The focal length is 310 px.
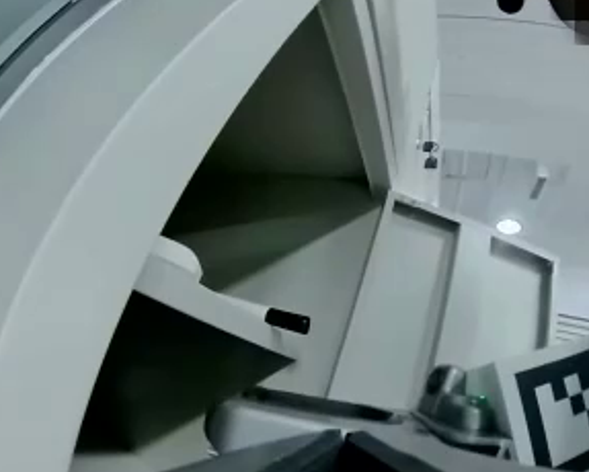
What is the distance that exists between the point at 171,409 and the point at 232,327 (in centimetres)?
23.2

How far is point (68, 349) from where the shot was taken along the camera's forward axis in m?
0.07

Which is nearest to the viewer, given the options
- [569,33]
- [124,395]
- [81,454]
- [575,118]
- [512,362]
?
[512,362]

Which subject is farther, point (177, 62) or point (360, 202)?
point (360, 202)

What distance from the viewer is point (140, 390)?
0.39m

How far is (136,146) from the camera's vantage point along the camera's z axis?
0.09 meters

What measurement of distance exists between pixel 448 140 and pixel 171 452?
2.19 meters

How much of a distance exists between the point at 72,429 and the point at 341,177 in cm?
41.2

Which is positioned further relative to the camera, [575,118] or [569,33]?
[575,118]

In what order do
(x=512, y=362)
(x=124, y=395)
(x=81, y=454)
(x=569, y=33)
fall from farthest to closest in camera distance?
(x=569, y=33), (x=124, y=395), (x=81, y=454), (x=512, y=362)

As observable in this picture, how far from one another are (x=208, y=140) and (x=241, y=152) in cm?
37.1

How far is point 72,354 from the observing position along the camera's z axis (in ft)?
0.24

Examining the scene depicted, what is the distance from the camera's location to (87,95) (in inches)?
3.84

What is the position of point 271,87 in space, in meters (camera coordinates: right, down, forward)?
(-0.027, -0.165, 0.336)

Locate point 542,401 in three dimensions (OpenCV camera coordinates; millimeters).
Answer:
(97, 63, 86)

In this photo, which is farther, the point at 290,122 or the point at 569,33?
the point at 569,33

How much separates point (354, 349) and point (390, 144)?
0.23m

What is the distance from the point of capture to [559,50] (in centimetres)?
112.6

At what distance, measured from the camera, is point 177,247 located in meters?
0.21

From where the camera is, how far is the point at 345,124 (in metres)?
0.34

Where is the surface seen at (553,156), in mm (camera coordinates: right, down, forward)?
(1640, -582, 1595)

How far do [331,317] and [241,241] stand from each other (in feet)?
0.60

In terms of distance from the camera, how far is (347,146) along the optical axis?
1.228 feet
